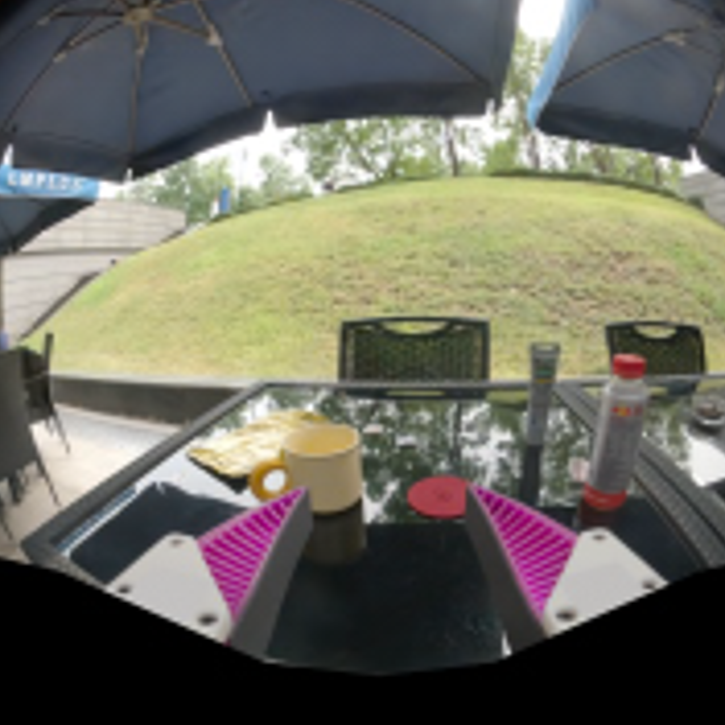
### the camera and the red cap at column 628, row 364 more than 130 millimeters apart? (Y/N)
Y.

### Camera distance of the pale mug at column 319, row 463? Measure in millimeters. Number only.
375

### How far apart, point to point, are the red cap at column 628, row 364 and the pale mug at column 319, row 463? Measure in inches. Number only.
13.7

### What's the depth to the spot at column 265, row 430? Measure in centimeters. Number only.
64.3

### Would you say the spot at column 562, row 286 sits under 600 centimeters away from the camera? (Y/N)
Y.

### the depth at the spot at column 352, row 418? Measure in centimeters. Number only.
70.2

